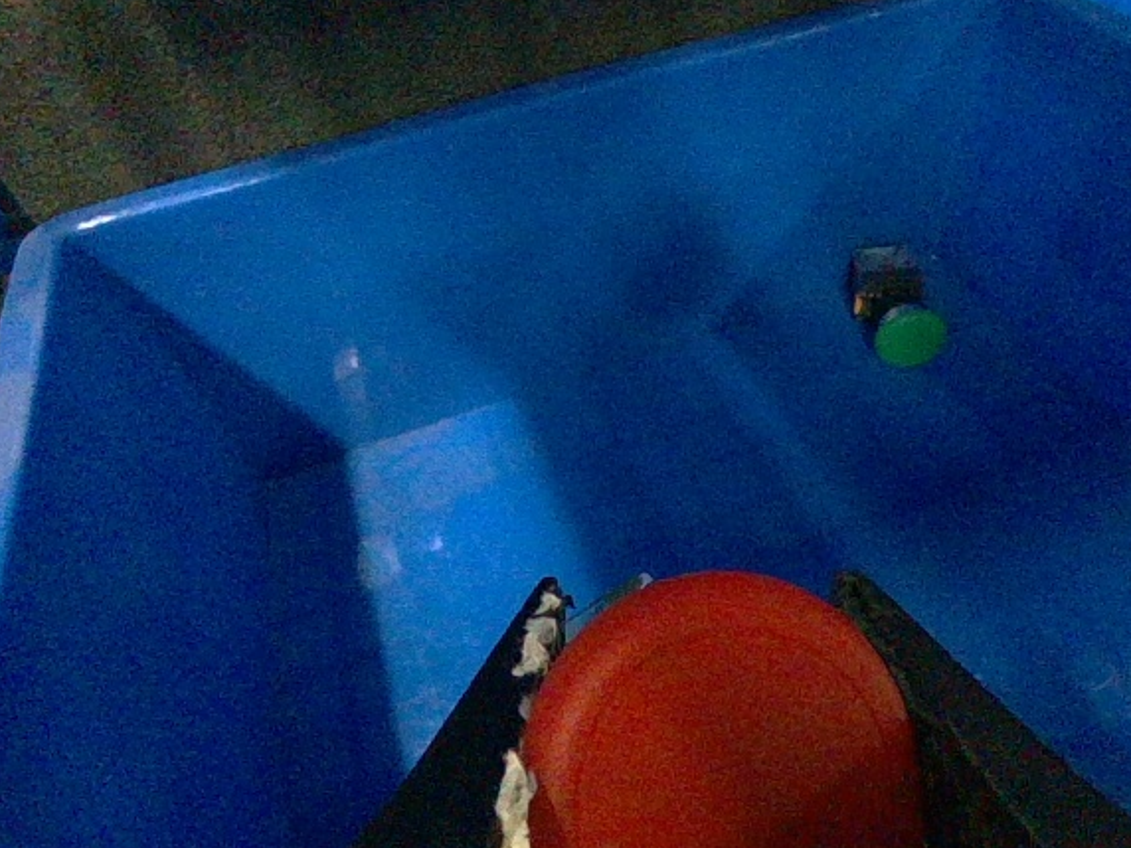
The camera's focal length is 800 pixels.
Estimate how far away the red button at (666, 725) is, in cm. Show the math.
True span ≈ 3.6 cm
Opposite edges: (526, 725), (912, 725)
Span in the image = 912 - 526 = 386 px
Depth = focal length · true span / span in the image = 800 · 3.6 / 386 = 7.5 cm
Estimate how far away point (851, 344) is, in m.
0.445
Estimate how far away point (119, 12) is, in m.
0.267
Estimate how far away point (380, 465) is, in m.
0.408
